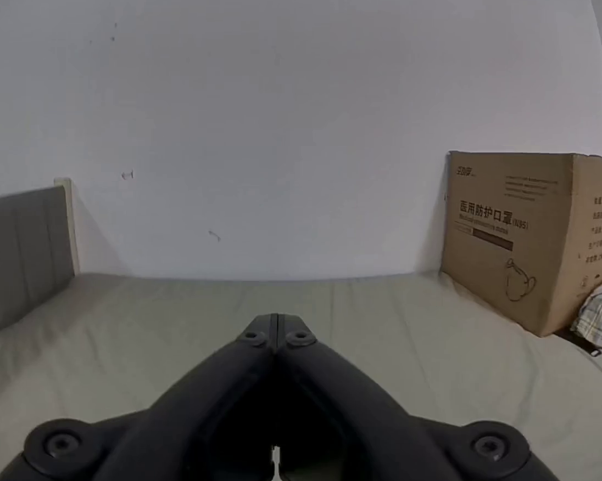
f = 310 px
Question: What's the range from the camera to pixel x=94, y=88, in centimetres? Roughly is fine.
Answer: ~91 cm

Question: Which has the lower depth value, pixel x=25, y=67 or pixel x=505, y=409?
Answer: pixel x=505, y=409

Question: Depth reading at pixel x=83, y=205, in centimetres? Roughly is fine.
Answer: ~102 cm

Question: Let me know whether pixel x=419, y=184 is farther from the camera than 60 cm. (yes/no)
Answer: yes

